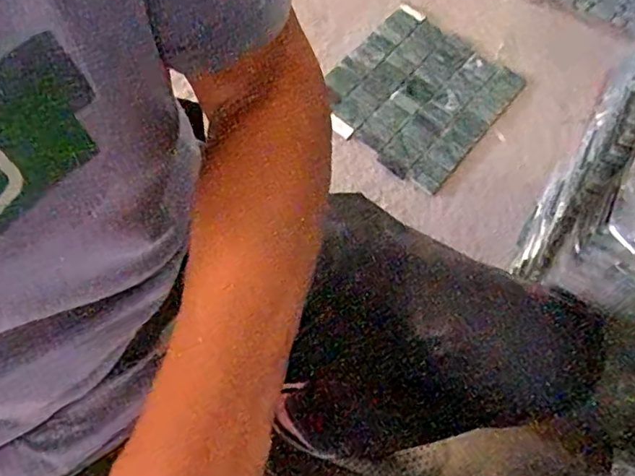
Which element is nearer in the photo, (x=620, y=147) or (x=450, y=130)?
(x=620, y=147)

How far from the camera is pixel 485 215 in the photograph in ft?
3.46

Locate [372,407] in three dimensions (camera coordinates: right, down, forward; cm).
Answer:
(5.6, 17.1, 58.2)

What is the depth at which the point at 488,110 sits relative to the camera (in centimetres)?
102.6

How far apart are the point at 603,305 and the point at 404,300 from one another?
0.611ft

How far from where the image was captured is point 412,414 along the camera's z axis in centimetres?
55.9

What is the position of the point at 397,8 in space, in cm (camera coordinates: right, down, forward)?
(16.4, -46.8, 113.7)

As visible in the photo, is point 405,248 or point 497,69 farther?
point 497,69

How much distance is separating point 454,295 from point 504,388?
0.09m

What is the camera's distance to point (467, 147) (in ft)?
3.25

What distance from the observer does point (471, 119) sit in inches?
40.33

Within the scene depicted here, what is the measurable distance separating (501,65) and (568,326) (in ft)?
2.53

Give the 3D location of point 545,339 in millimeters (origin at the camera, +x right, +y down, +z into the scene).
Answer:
(185, 82, 456)

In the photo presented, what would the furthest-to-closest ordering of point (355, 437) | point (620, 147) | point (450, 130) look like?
point (450, 130) → point (355, 437) → point (620, 147)

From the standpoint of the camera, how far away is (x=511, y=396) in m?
0.50

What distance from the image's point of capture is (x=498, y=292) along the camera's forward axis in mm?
473

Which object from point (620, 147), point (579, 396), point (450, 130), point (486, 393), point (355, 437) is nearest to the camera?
point (620, 147)

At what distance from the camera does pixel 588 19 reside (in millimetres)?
1074

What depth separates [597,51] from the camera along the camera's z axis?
3.489 feet

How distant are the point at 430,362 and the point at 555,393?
11.3cm

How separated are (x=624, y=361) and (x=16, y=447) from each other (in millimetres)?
419

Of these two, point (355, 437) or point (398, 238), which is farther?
point (355, 437)

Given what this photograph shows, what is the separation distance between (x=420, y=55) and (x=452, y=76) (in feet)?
0.25
